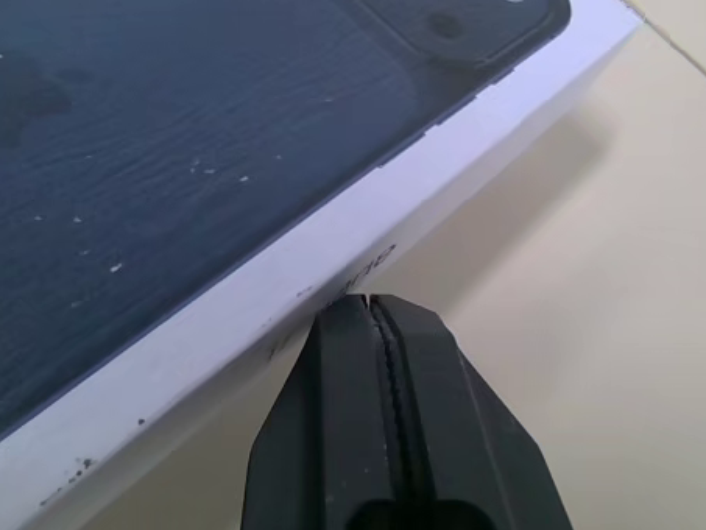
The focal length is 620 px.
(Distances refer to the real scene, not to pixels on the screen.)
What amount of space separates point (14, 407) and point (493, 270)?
0.363 feet

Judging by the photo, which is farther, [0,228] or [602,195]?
[602,195]

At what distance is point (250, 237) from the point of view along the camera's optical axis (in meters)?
0.085

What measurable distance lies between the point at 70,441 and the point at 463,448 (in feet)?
0.143

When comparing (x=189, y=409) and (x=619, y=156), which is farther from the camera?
(x=619, y=156)

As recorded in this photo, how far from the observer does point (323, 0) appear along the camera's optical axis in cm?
10.9

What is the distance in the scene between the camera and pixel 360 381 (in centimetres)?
7.0

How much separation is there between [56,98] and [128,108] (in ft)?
0.033

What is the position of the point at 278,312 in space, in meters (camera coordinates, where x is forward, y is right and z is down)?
(0.081, -0.010, 0.006)

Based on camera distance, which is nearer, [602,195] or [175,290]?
[175,290]

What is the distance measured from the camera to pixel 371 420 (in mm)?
66

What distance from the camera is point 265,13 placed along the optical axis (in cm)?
10.4

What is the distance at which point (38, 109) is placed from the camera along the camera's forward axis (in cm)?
8.5

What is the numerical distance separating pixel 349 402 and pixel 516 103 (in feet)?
0.222

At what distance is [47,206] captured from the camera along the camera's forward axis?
0.261 ft

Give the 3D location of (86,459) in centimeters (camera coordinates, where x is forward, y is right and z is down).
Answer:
(6.7, -3.0, 2.2)

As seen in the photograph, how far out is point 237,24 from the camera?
4.00 inches

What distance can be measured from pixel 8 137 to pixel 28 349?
0.032 metres

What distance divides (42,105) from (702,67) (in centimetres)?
19.7

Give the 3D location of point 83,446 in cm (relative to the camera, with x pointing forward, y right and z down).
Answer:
(6.8, -3.1, 2.1)

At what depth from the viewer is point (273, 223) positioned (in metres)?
0.087
